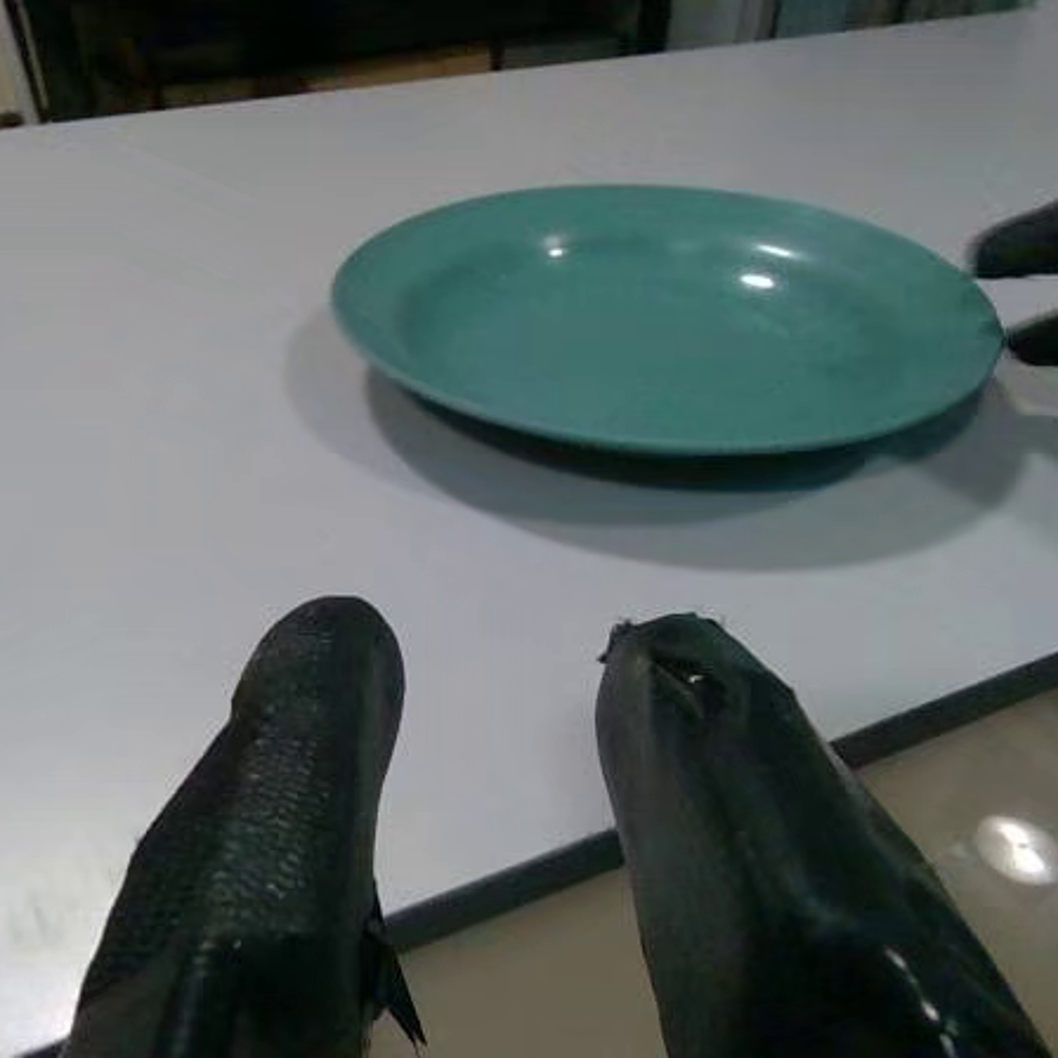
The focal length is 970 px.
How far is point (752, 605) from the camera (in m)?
0.25
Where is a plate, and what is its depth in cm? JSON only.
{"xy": [712, 341], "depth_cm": 35.2}
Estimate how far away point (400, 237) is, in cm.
36.6
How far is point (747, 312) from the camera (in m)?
0.37
